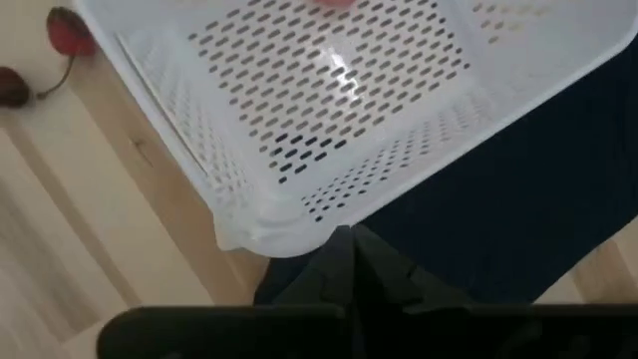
In the gripper's forward direction, the gap from the tips to the navy cloth at (478, 199) measures 10.4 cm.
The horizontal offset in the image from the tool tip to the navy cloth at (478, 199) is 9.7 cm to the right.
